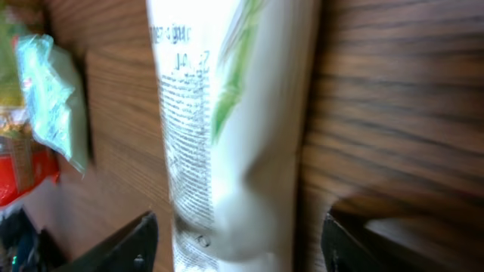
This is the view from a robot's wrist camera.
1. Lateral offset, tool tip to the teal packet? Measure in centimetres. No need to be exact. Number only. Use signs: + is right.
-17
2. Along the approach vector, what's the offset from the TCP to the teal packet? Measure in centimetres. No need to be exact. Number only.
14
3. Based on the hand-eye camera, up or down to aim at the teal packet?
up
